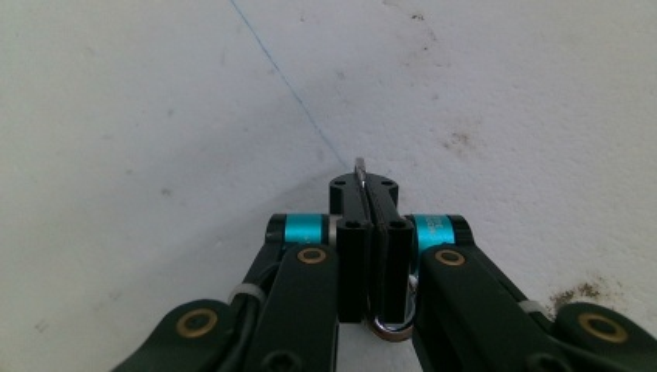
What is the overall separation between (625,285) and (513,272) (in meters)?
0.040

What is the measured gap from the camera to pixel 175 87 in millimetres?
128

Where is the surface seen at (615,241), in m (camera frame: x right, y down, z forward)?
(0.104, 0.020, 0.120)

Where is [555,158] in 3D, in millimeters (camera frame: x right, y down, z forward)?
(86, -10, 125)

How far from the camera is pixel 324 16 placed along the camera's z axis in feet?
0.441

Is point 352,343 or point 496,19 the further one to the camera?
point 496,19

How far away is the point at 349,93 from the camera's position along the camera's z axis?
0.128 m

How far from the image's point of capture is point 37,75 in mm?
127

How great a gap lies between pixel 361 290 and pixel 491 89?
98 mm

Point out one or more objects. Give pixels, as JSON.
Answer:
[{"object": "small metal ring clip", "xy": [386, 330]}]

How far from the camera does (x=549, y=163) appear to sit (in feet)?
0.410

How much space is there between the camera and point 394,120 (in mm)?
127

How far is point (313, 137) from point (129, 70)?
0.076 m

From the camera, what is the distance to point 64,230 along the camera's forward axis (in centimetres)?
11.7

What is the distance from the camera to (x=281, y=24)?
0.438 feet

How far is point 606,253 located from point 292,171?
117 millimetres
